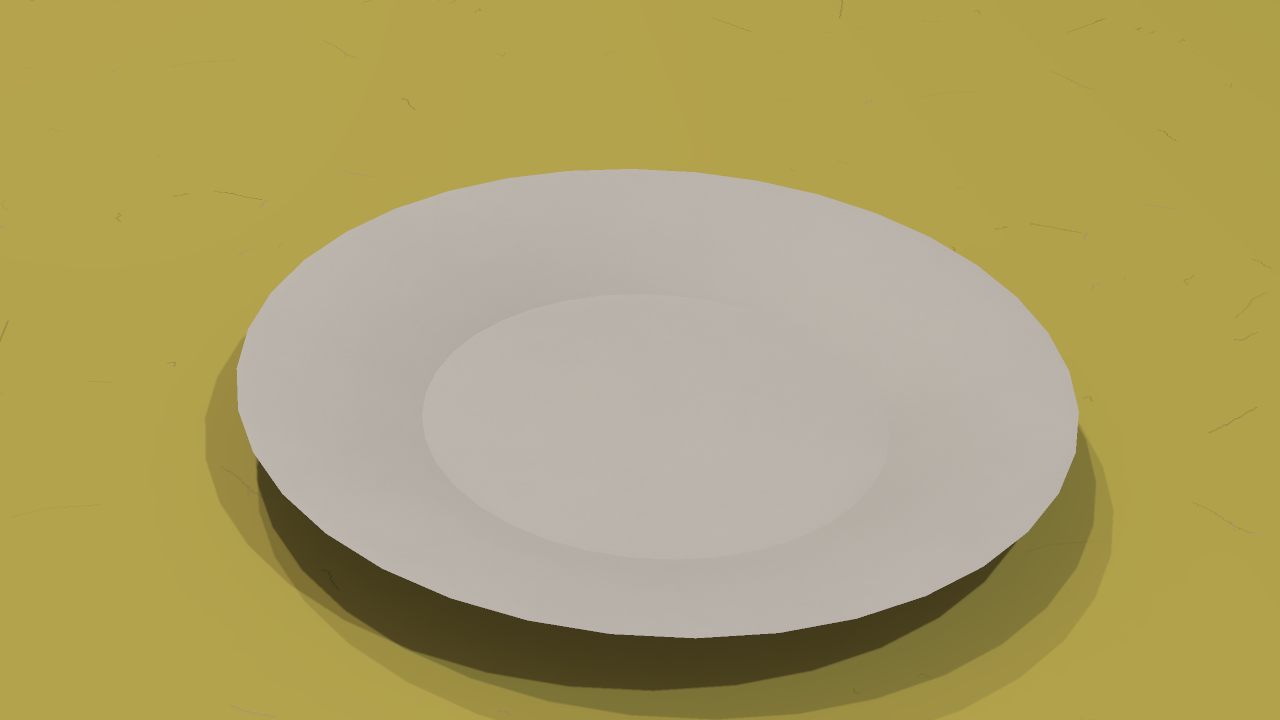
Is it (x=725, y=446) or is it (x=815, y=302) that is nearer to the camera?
(x=725, y=446)

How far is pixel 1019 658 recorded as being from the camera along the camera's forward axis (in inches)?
17.82

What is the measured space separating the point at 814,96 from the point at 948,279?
0.119 m

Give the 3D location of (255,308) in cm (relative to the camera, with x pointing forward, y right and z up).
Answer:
(54.2, -8.6, 1.2)

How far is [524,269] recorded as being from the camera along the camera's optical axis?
54.6 cm

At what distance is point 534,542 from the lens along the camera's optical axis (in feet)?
1.526

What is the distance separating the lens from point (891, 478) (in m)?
0.490

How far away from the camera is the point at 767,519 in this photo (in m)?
0.479

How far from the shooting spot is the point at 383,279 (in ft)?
1.744

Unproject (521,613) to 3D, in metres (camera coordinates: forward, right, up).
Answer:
(0.432, -0.021, -0.045)

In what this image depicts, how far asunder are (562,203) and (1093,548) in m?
0.153

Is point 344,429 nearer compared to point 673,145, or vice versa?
point 344,429

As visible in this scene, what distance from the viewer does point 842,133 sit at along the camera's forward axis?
0.627 metres

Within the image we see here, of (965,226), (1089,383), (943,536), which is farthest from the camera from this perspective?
(965,226)

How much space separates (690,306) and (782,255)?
25 millimetres

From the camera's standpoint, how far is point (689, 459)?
0.494 meters

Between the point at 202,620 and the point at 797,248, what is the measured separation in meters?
0.173
